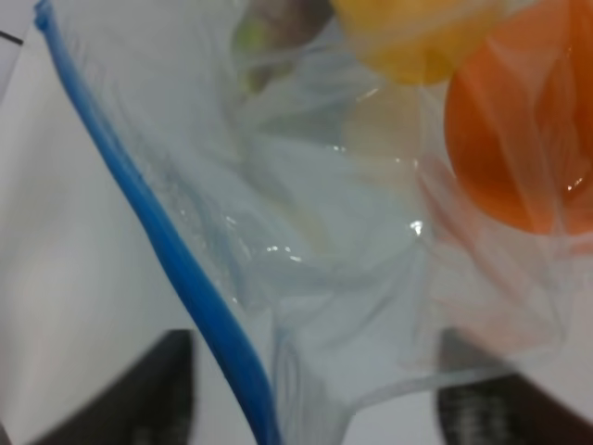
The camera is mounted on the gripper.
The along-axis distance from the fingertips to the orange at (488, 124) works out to 5.3 inches.
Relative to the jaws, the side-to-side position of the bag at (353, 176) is 1.3 inches right.
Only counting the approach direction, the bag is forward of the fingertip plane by 7.6 inches.
